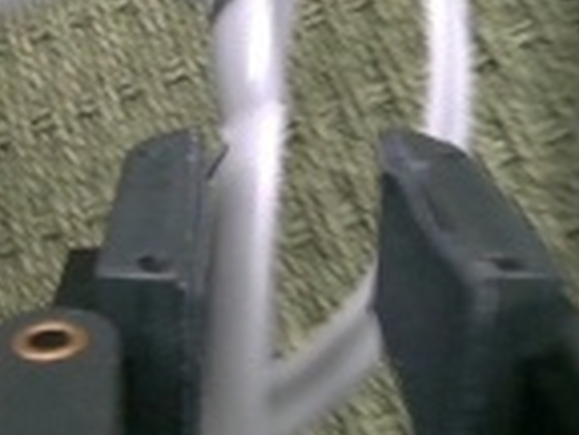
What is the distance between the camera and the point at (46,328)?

roughly 0.072 metres

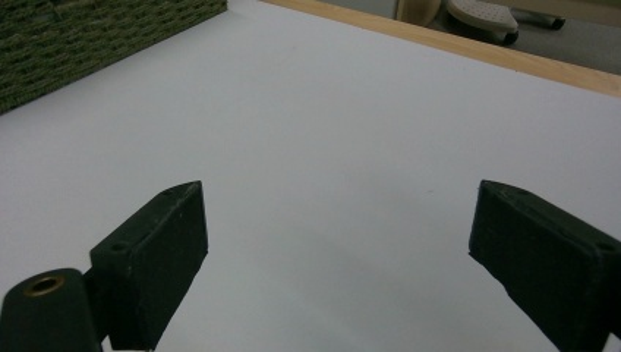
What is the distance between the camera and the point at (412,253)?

roughly 0.215 metres

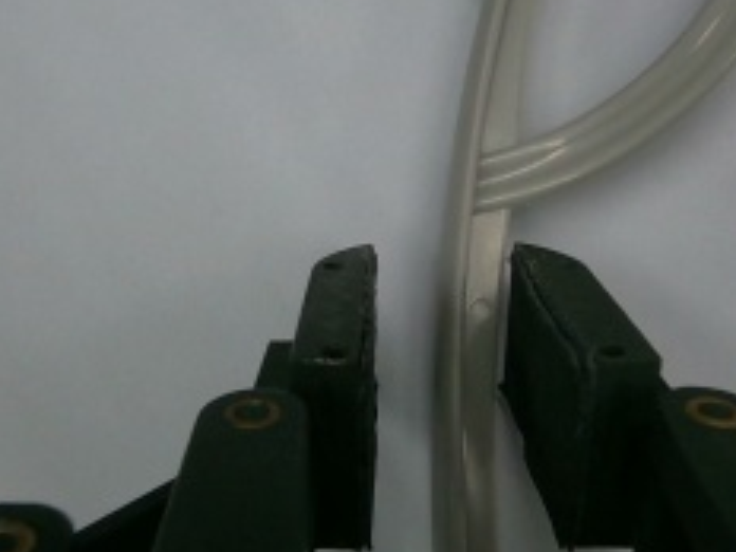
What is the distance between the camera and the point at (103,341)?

roughly 0.100 metres

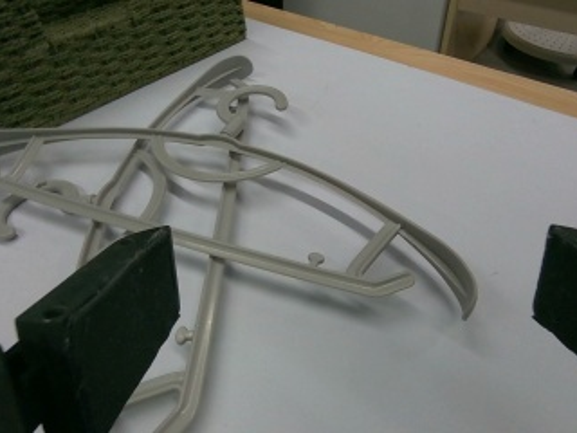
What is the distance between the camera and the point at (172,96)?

roughly 0.430 metres

